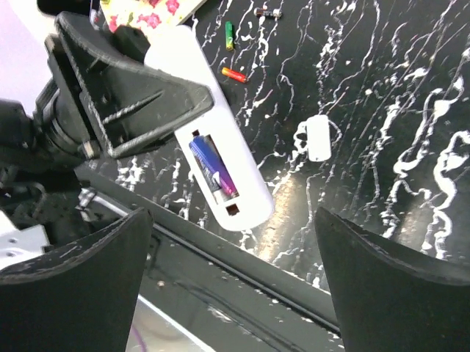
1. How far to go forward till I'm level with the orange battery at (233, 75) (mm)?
322 millimetres.
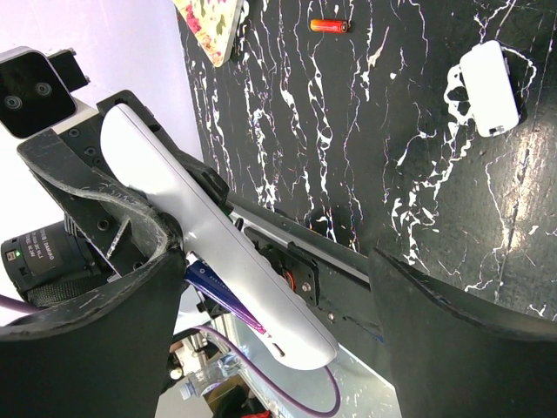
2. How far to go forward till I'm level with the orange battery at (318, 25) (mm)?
273 millimetres.
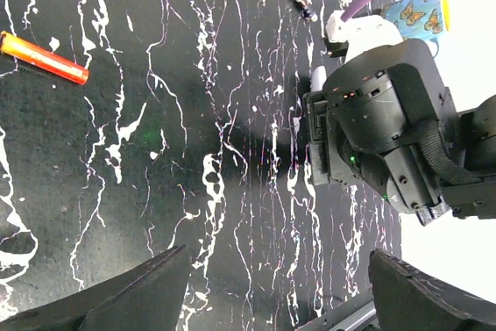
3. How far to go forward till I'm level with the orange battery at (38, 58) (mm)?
106 millimetres.
